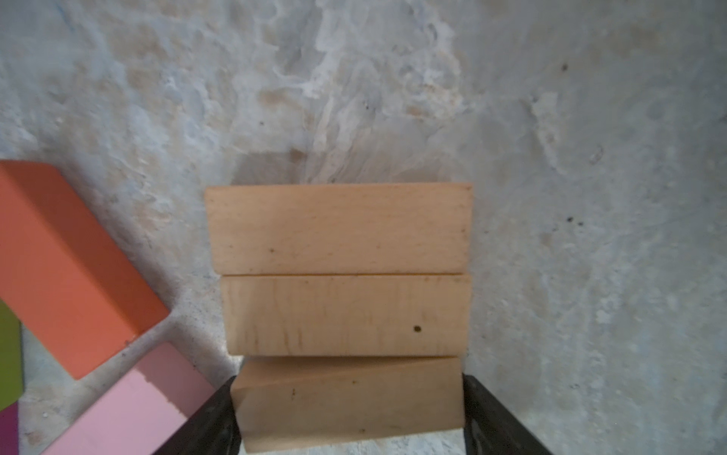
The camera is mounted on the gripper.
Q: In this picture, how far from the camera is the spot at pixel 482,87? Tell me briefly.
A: 7.8 cm, roughly.
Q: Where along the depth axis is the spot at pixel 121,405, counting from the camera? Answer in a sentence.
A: I'd say 8.5 cm.
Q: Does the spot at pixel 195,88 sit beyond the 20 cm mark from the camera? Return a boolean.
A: False
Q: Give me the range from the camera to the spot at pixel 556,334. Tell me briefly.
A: Looks like 9.3 cm.
